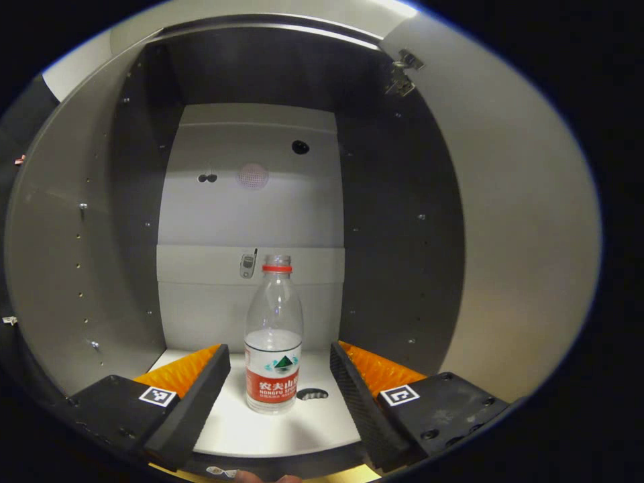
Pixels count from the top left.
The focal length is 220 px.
Pick the nearer of the spot at pixel 437,143 and the spot at pixel 341,88.
the spot at pixel 437,143
Which of the spot at pixel 151,335 and the spot at pixel 291,178 is at the front, depth-wise?
the spot at pixel 151,335
How far is the spot at pixel 177,143 from where the picture was taken? A rough figure will do. Say it as you would aloud.
thirty-three centimetres
At what distance from the camera does the spot at pixel 219,209 appear? A rough figure will do. Say it as you would aloud.
thirty-five centimetres
Estimate the distance that separates the spot at pixel 437,143 and the spot at pixel 303,345. A rough figure will do. Say it as you would aloud.
forty-four centimetres
Distance from camera to the spot at pixel 303,345: does it exceed 90 centimetres? Return a boolean.
false
The spot at pixel 341,88 from the spot at pixel 219,209, distance? A rough figure will do. Say it as you would aloud.
thirty-seven centimetres
